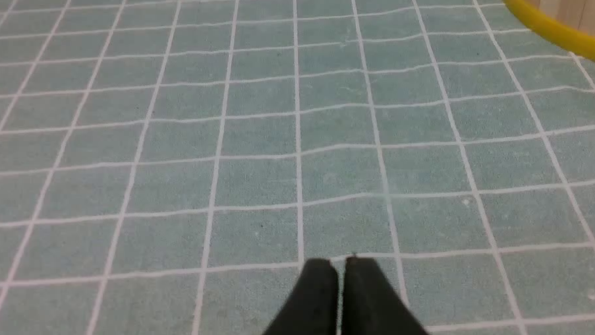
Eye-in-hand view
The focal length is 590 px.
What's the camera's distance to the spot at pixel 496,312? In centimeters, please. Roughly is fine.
26 centimeters.
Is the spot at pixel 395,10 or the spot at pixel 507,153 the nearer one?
The spot at pixel 507,153.
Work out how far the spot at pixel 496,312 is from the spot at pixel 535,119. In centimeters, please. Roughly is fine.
14 centimeters.
